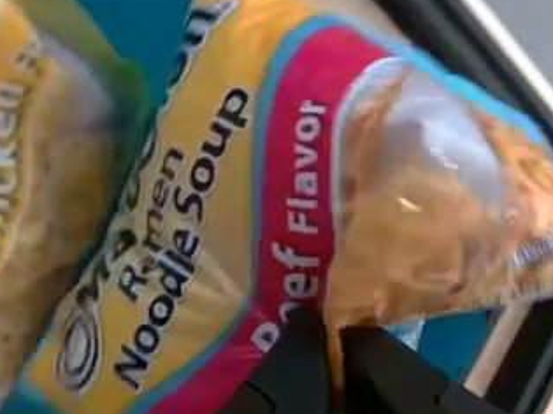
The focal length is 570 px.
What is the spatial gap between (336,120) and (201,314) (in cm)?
4.9

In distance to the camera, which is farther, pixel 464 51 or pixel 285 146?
pixel 464 51

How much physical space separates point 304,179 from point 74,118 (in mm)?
87

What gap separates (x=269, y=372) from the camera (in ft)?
0.258

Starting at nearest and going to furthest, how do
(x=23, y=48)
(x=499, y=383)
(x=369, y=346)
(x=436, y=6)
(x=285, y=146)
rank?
(x=369, y=346), (x=285, y=146), (x=23, y=48), (x=436, y=6), (x=499, y=383)

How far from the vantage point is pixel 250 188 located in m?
0.113

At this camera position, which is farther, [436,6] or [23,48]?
[436,6]

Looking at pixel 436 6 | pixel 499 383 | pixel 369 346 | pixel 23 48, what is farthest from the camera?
pixel 499 383

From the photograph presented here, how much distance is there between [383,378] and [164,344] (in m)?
0.061

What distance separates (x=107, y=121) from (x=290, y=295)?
9.3 cm

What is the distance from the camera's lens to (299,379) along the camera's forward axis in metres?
0.076

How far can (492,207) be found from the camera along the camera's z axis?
0.098 m

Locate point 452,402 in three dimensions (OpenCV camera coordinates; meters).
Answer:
(0.022, 0.024, 0.069)

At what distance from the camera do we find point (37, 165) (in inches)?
6.25

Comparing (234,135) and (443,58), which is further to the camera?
(443,58)

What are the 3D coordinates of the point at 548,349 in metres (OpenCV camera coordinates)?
(0.132, 0.069, 0.270)

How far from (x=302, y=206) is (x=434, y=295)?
0.095 ft

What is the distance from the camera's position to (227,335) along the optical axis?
0.380ft

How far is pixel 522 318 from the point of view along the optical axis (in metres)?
0.281

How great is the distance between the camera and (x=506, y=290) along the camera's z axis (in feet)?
0.324

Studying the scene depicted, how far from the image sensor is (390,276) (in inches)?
3.79

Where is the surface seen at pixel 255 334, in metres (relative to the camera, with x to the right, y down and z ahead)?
(-0.004, 0.025, 0.113)
